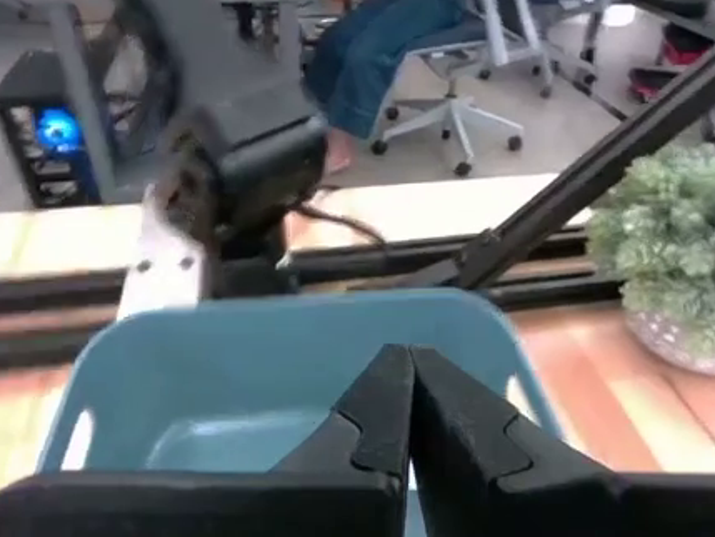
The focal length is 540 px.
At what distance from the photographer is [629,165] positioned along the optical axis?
1.058 feet

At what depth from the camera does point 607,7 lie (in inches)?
109.35

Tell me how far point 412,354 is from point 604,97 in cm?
311.3

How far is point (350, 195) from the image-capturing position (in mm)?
508

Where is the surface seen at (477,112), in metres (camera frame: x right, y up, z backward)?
(0.529, 0.686, -2.383)

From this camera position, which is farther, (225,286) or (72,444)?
(225,286)

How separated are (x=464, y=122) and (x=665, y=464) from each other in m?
2.278

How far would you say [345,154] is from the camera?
2225 millimetres

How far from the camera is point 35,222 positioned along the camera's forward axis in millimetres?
461

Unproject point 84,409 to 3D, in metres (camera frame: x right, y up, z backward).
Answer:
(-0.121, -0.062, -0.237)

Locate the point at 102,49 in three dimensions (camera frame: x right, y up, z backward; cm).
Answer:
(-83.3, 71.5, -176.3)

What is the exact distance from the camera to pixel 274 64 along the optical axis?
0.984 ft

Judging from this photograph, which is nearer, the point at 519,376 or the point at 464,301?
the point at 519,376

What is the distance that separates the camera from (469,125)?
2.426 meters

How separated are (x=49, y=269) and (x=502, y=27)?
1.897 m

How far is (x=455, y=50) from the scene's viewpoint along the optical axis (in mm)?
2072

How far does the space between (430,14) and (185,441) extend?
2000mm

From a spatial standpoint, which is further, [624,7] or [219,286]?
[624,7]

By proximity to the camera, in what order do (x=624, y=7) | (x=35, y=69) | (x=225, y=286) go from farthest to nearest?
(x=624, y=7)
(x=35, y=69)
(x=225, y=286)

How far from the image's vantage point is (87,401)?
240 millimetres

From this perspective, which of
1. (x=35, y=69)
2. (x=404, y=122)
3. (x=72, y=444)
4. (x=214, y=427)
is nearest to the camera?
(x=72, y=444)

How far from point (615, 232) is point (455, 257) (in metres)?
0.101

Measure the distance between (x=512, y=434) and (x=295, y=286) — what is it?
30.4cm
